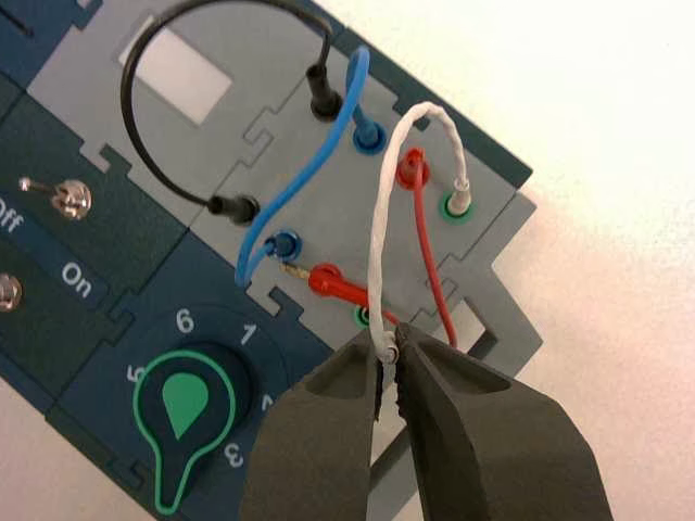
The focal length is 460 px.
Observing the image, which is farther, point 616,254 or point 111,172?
point 616,254

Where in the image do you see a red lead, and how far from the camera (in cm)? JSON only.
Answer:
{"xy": [429, 262], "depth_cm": 18.7}

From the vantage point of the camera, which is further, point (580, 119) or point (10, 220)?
point (580, 119)

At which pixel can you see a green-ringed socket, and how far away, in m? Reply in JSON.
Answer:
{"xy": [458, 202], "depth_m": 0.181}

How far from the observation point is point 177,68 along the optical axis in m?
0.20

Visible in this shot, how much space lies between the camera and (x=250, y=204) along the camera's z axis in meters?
0.19

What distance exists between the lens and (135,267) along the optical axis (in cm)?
20.5

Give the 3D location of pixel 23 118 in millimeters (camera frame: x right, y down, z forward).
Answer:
(-146, -64, 211)

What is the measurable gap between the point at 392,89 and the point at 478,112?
9.9 cm

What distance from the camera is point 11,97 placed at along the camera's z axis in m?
0.21

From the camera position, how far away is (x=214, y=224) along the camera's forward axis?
0.20 m

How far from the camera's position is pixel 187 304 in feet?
0.67

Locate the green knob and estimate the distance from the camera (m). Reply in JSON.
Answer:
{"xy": [186, 405], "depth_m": 0.181}

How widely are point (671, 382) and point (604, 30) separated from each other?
0.680ft

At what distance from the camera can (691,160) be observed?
0.26 m

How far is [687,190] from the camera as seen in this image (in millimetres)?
256

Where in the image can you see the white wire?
[379,228]

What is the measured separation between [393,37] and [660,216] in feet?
0.62

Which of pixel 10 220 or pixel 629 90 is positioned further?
pixel 629 90

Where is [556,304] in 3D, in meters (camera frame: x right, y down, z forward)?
(0.122, 0.026, 0.266)

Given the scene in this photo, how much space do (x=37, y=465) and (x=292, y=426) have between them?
1.054 feet
